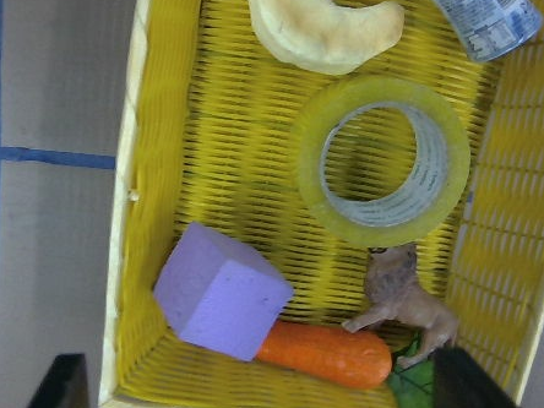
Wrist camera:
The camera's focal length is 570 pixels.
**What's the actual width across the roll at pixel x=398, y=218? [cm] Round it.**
roughly 11 cm

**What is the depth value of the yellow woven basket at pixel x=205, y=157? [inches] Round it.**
roughly 16 in

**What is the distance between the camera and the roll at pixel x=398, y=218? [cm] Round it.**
roughly 38 cm

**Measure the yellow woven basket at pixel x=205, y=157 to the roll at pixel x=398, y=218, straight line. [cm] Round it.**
roughly 14 cm

